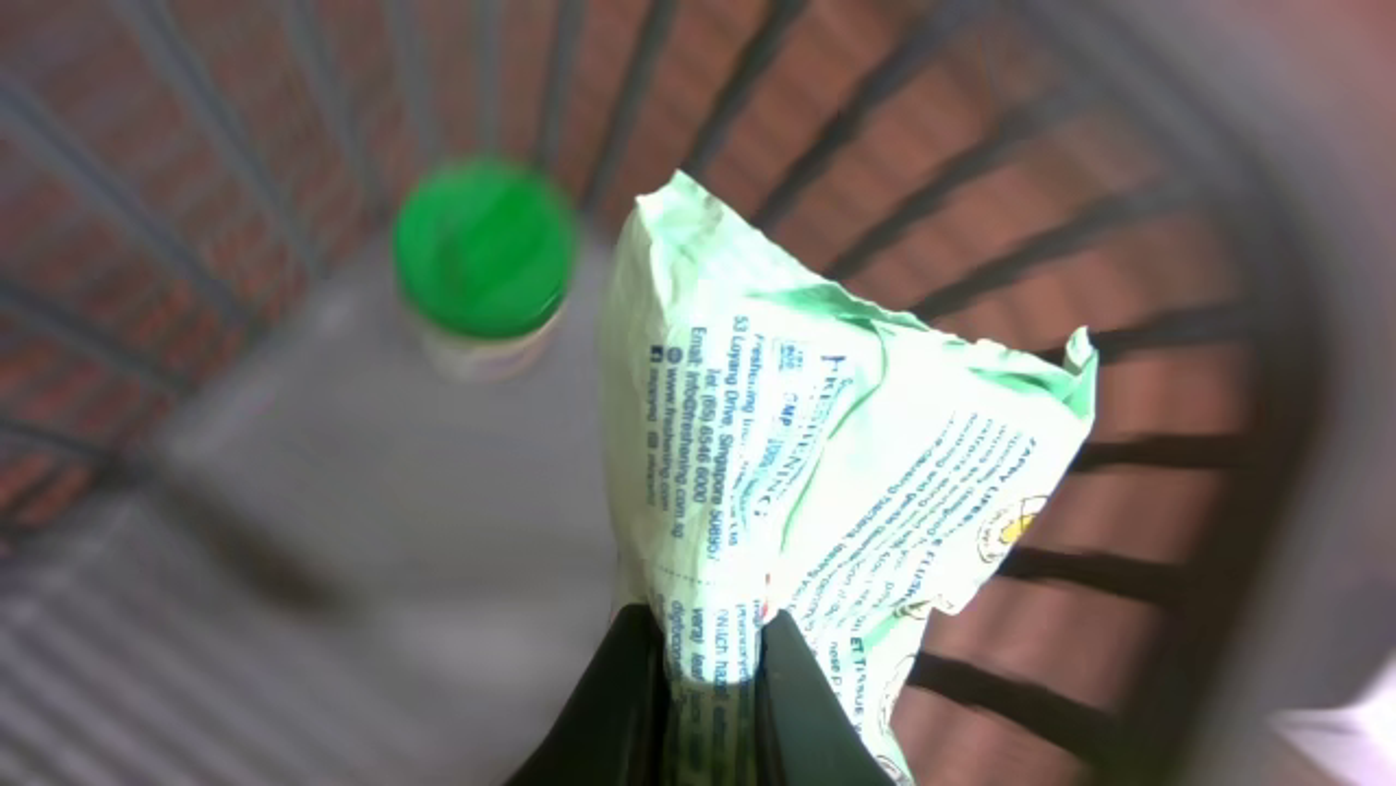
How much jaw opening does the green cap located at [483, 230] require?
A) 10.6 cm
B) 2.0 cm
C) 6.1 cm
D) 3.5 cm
C
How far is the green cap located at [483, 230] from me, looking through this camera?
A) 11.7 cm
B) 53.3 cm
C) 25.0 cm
C
